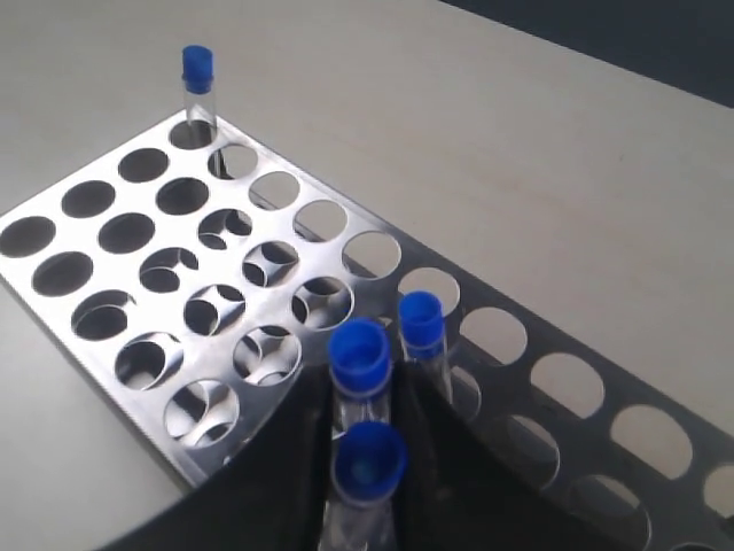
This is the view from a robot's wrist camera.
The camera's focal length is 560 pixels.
Depth-wise, which is further back, point [599, 452] or the blue-capped tube at [360, 358]? -> Checking point [599, 452] against the blue-capped tube at [360, 358], the farther from the camera turns out to be point [599, 452].
Depth-wise, which is further back, point [694, 429] or point [100, 472]? -> Checking point [694, 429] against point [100, 472], the farther from the camera turns out to be point [100, 472].
Depth-wise, which is further back, point [80, 137] or point [728, 215]? -> Checking point [80, 137] against point [728, 215], the farther from the camera turns out to be point [80, 137].
Let me know the depth of point [282, 154]. In inches, please. -> Point [282, 154] sits 15 inches from the camera.
